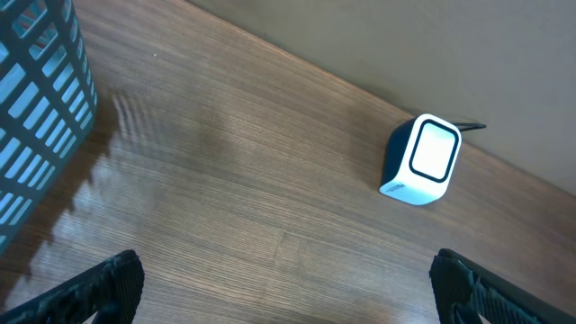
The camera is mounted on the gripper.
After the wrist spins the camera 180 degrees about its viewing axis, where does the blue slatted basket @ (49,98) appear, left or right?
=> right
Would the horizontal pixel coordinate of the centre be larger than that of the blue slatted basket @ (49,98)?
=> yes
